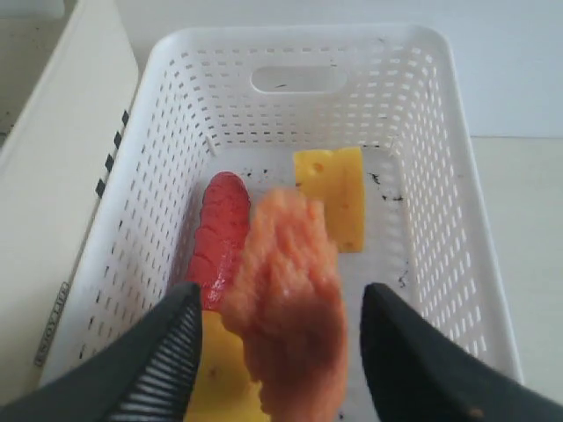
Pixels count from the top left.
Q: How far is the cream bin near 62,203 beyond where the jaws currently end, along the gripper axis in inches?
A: About 1.4 in.
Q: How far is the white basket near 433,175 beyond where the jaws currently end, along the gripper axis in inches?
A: About 3.6 in.
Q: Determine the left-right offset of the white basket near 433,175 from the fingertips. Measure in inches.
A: Right by 2.9 in.
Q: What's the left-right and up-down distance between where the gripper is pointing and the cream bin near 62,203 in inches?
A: Left by 2.8 in; up by 0.7 in.
